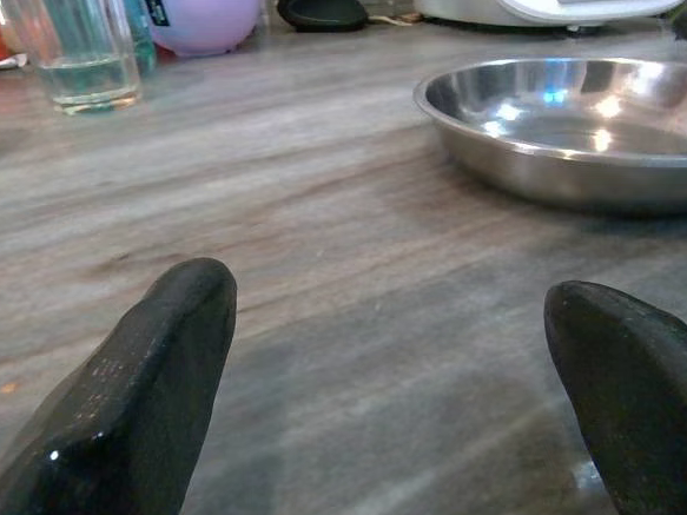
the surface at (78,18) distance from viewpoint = 31.1 centimeters
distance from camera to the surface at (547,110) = 25.0 centimeters
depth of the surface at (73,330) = 13.6 centimeters
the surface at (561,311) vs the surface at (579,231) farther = the surface at (579,231)
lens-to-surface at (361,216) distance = 18.1 centimeters
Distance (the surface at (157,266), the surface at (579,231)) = 14.2 centimeters
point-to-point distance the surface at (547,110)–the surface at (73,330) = 23.7 centimeters
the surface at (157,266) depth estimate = 16.0 centimeters
